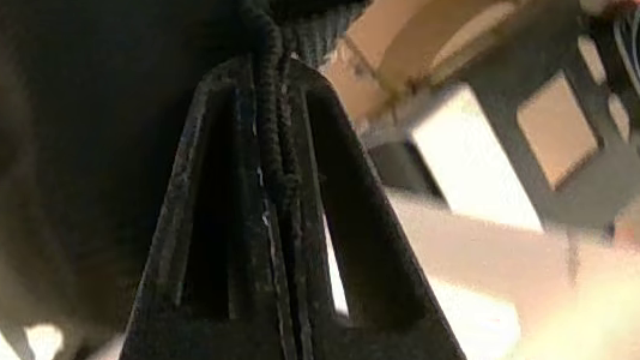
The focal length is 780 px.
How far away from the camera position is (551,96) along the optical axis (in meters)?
0.521

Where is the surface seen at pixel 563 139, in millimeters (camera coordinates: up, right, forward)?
(27, 150, 527)

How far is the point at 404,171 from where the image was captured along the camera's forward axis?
0.461 m

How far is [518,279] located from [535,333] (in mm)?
29

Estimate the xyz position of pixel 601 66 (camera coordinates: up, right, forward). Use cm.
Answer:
(7.6, 18.0, 54.3)

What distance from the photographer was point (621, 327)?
0.828 ft

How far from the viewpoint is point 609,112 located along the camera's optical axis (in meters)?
0.550

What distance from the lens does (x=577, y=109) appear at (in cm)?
53.3

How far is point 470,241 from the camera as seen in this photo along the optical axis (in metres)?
0.323

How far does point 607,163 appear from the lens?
55.0cm

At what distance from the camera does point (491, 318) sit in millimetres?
281

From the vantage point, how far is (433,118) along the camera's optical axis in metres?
0.470

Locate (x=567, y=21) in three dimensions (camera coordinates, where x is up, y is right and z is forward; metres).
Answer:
(0.103, 0.155, 0.529)
